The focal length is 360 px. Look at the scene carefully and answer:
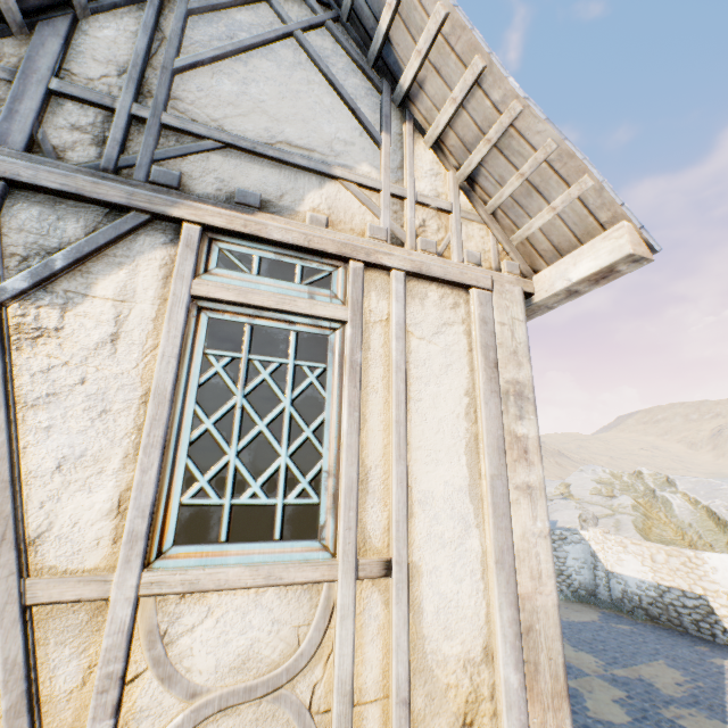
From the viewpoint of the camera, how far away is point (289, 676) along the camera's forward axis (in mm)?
1720

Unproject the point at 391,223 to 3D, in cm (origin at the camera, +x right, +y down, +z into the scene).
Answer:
(21, -107, 278)

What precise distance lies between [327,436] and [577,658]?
14.9 m

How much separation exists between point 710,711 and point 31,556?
14882 mm

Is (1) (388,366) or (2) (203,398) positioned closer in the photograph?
(2) (203,398)

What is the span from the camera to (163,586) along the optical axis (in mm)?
1617

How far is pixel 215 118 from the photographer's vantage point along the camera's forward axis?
250 centimetres

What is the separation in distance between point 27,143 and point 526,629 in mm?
3995

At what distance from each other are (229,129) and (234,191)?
0.50m

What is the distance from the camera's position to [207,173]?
2.37m

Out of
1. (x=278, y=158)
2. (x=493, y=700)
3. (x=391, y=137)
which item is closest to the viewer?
(x=493, y=700)

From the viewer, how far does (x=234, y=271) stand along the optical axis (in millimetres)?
2145

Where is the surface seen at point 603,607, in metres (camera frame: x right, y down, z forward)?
(10.69, 10.89, 16.25)

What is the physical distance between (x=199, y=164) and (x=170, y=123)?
0.30 meters

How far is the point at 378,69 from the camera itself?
3160mm

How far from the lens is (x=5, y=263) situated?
5.73 ft

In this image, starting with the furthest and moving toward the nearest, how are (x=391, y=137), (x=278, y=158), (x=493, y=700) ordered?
(x=391, y=137) > (x=278, y=158) > (x=493, y=700)

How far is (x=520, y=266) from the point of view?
3150 millimetres

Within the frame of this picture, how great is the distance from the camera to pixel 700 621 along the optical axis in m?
13.6

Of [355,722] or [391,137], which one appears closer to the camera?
[355,722]

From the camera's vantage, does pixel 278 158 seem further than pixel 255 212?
Yes

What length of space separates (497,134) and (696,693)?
15.2m

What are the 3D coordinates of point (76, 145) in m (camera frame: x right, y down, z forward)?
(-1.67, -1.28, 2.12)
